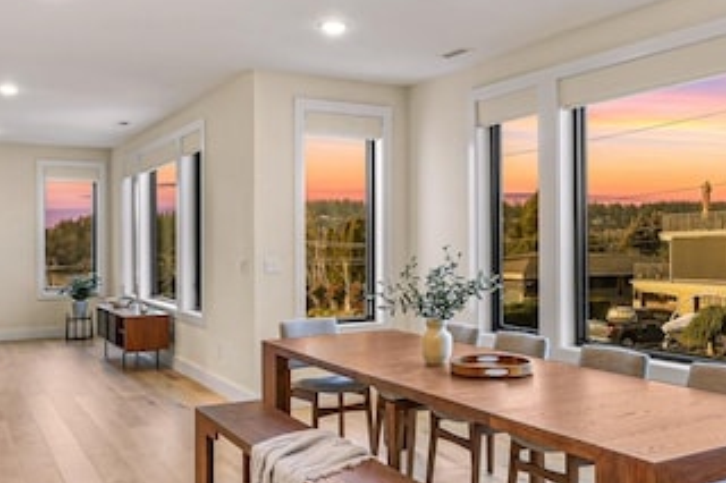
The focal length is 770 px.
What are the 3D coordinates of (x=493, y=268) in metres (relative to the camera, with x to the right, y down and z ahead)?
(0.96, 0.20, 5.51)

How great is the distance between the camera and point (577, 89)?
4.56m

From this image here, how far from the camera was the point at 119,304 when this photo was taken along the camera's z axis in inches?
349

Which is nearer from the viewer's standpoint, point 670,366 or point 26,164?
point 670,366

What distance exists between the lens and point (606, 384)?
2.88 meters

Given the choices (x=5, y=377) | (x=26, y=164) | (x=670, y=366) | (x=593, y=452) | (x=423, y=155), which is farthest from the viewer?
(x=26, y=164)

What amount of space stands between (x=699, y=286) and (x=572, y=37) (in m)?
1.70

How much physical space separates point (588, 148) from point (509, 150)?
0.82m

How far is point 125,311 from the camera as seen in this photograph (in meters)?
8.21

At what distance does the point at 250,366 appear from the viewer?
6023mm

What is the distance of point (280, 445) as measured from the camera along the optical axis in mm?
3171

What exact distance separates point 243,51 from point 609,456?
4.06m

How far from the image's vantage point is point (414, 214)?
20.8 feet

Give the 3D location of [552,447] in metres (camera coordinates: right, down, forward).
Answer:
(0.58, 0.63, 2.30)

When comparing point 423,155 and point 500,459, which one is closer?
point 500,459

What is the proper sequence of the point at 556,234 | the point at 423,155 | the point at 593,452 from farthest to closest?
the point at 423,155
the point at 556,234
the point at 593,452

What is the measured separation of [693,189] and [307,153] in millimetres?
3079

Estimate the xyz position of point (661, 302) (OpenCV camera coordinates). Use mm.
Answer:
(1729, 354, 4272)

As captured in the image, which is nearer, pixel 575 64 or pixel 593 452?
pixel 593 452

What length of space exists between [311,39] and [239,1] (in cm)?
81

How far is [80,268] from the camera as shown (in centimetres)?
1098

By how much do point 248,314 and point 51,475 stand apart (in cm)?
189

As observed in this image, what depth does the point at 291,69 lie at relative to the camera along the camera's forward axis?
5.81 meters
